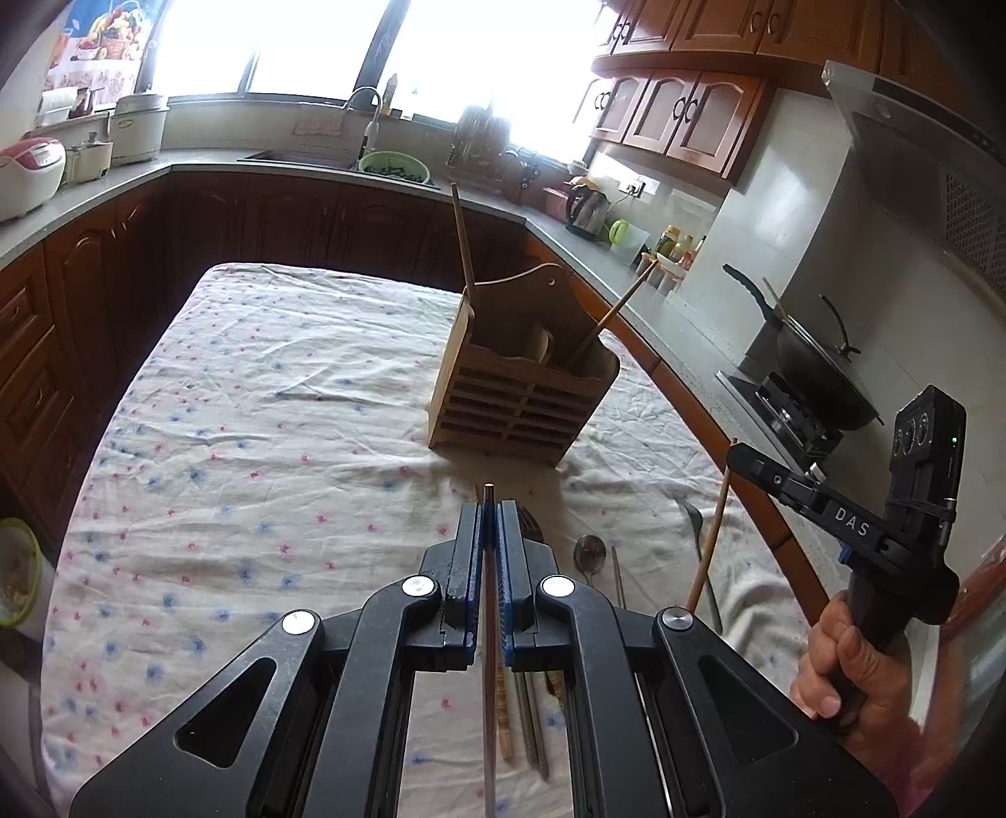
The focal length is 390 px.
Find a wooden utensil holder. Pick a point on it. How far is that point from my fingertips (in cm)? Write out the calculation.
Where the fingertips would meet: at (483, 514), depth ≈ 13.1 cm
Wooden utensil holder: at (497, 401), depth ≈ 34.4 cm
Forward = object depth - fingertip depth = 34.4 - 13.1 = 21.3 cm
Right of the fingertips ≈ 1.2 cm
Down from the fingertips ≈ -4.5 cm
Straight-line distance = sqrt(forward^2 + right^2 + down^2) = sqrt(21.3^2 + 1.2^2 + (-4.5)^2) = 21.8 cm
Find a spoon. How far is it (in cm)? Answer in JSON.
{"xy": [588, 552], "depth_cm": 31.8}
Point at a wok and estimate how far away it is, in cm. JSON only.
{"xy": [812, 367], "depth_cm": 56.1}
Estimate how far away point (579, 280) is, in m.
1.06
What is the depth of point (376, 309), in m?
0.54
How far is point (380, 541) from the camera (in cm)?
27.6
